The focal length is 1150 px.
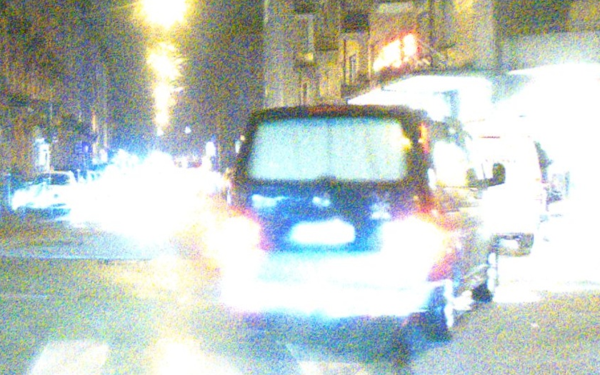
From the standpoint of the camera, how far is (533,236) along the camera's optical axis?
61.5 ft

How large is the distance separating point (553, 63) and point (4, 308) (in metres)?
20.3

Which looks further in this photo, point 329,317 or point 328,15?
point 328,15

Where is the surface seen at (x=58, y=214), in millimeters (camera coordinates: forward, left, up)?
(36942, 7848, -849)

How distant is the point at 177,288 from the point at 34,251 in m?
5.41

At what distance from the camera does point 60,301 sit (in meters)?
12.3

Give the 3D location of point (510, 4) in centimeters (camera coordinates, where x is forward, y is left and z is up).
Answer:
(3039, -540, 449)

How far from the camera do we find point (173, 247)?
1827cm

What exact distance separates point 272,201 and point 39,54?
190 feet

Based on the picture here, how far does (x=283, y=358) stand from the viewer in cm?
902

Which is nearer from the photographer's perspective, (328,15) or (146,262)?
(146,262)

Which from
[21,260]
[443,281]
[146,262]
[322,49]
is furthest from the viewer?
[322,49]

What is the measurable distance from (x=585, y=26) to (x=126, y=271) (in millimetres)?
17229

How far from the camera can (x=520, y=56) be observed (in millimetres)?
29431

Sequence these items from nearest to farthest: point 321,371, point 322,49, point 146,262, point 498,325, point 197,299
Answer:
1. point 321,371
2. point 498,325
3. point 197,299
4. point 146,262
5. point 322,49

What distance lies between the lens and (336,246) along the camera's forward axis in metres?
9.38

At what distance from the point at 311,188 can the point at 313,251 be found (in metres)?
0.49

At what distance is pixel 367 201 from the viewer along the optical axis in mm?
9333

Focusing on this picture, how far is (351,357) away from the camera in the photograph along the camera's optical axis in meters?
9.15

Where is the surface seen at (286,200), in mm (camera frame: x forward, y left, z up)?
(9408, 116, -99)

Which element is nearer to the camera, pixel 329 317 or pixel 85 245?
pixel 329 317

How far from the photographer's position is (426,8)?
35.3 meters

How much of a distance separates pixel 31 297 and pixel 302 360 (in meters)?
4.57
